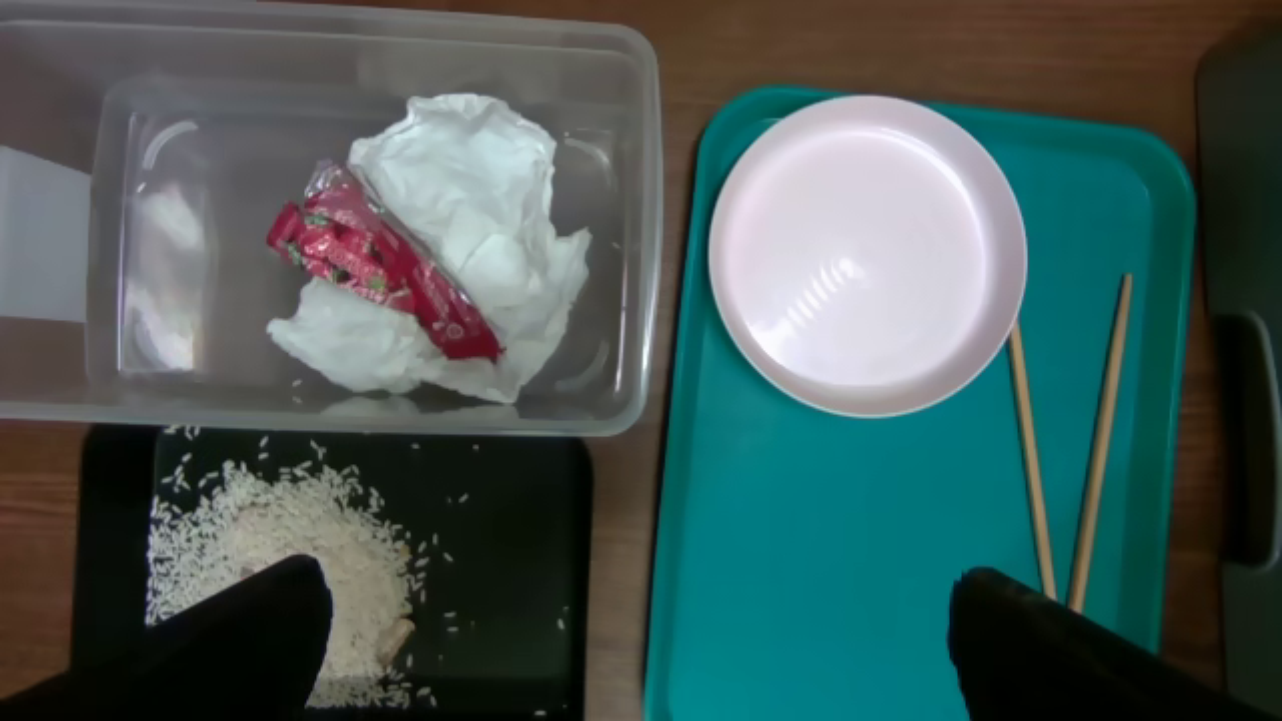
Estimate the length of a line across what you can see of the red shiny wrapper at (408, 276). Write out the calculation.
Physical size ≈ 12.1 cm
Edge pixels: (302, 204), (494, 335)
Size in the image = √((494 - 302)² + (335 - 204)²) = 232 px
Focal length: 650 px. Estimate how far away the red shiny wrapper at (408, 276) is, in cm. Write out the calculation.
Distance = focal length · physical size / size in the image = 650 · 12.1 / 232 = 33.9 cm
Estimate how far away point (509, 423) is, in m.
0.31
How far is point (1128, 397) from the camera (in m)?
0.40
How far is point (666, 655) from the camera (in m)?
0.38
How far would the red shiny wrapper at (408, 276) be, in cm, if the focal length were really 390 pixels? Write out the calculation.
Distance = focal length · physical size / size in the image = 390 · 12.1 / 232 = 20.3 cm
